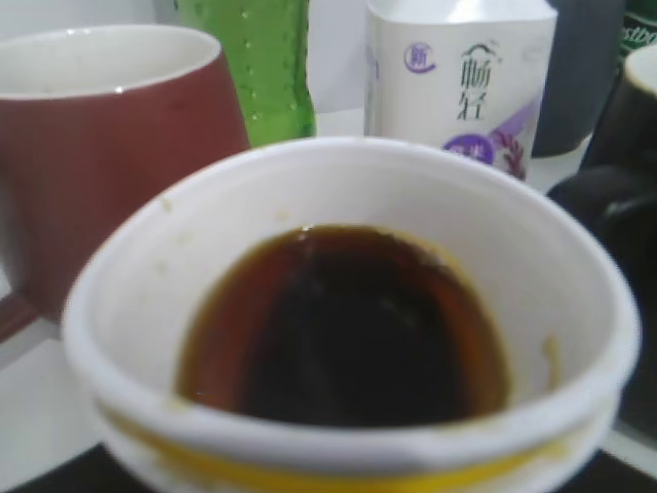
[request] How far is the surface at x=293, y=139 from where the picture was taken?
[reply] I'd say 23.7cm.
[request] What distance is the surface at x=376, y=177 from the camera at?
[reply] Around 10.1cm.
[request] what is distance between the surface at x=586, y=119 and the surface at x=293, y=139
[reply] About 15.5cm apart.
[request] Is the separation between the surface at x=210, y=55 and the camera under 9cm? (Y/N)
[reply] N
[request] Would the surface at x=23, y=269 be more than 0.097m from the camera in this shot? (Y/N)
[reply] Y
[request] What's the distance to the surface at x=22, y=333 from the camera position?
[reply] It's 17.2cm away.
